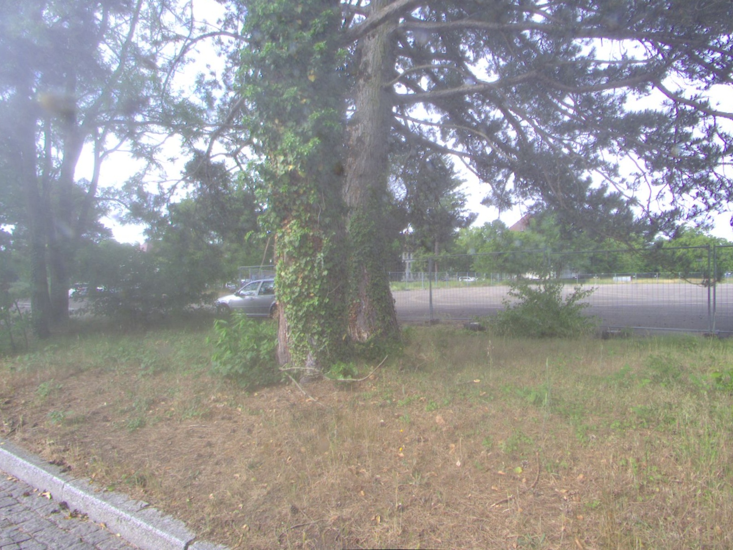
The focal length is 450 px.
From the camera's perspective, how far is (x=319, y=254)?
468cm

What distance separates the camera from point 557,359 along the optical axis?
6.17 metres

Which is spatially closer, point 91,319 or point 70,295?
point 70,295

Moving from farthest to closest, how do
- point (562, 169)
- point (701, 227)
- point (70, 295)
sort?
point (70, 295) → point (701, 227) → point (562, 169)

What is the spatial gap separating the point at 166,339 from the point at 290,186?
6041mm

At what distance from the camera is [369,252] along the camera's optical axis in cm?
710

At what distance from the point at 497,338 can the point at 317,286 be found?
4.58 meters

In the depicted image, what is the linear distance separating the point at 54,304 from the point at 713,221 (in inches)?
567

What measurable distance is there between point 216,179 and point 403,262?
6129 millimetres

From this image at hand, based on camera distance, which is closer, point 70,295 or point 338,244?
point 338,244

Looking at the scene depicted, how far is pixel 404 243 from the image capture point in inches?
588

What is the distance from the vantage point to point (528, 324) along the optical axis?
31.9ft

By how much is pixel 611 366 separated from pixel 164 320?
11378 mm

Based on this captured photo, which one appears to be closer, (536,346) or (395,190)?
(536,346)

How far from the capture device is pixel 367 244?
23.4 ft

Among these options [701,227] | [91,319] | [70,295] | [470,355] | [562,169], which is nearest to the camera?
[562,169]

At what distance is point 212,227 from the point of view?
12.7 metres

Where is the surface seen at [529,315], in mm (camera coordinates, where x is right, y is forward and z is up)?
(3850, 10404, -908)

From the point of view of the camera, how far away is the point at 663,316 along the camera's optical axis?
1462 centimetres

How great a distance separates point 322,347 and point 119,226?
13.0m

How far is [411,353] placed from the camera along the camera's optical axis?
629cm

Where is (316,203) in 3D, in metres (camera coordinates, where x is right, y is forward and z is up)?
(-0.51, 4.74, 0.72)

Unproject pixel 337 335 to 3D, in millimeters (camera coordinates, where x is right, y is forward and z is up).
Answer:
(-307, 4941, -637)
